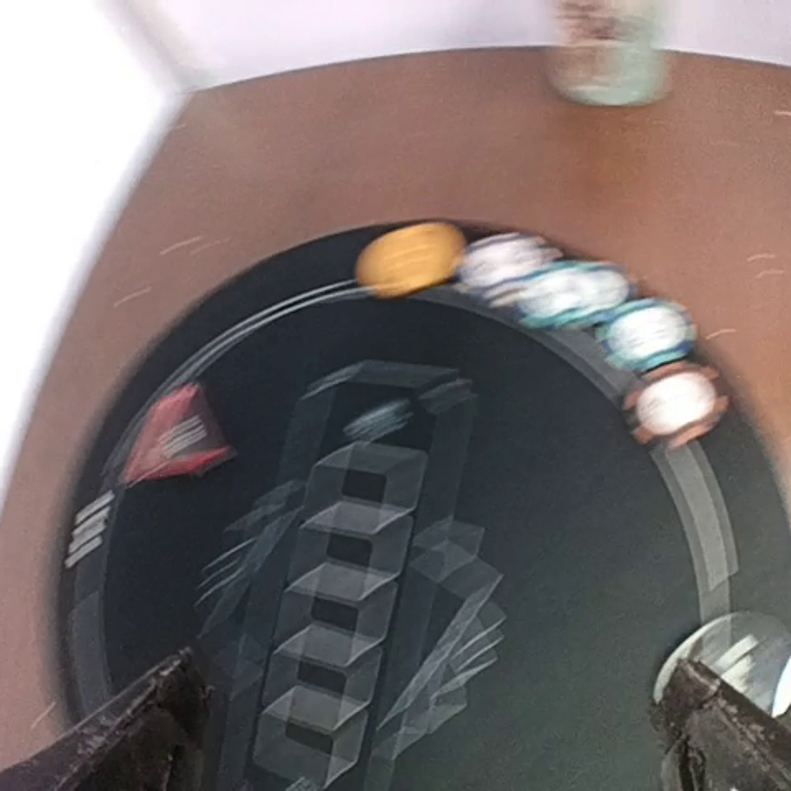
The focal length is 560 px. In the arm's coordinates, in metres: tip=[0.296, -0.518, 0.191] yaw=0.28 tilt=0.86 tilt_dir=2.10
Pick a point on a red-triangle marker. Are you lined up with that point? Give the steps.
Red-triangle marker: pixel (182, 440)
Going straight down, the gripper lands at: (531, 657)
Offset right in the picture ≈ -0.215 m
Offset up in the picture ≈ 0.127 m
Picture right, in the arm's axes = (cos(yaw), sin(yaw)) = (cos(0.28), sin(0.28)) = (0.961, 0.276)
Picture up, in the arm's axes = (-sin(yaw), cos(yaw)) = (-0.276, 0.961)
Move = offset right × picture right + offset up × picture up = -0.215 × (0.961, 0.276) + 0.127 × (-0.276, 0.961) = (-0.242, 0.063) m
Target = tip + move = (0.296, -0.518) + (-0.242, 0.063) = (0.054, -0.455) m
Distance to move = √((-0.242)² + 0.063²) = 0.250 m
Lined up (within 0.02 m)? 0.250 ≥ 0.02, so no
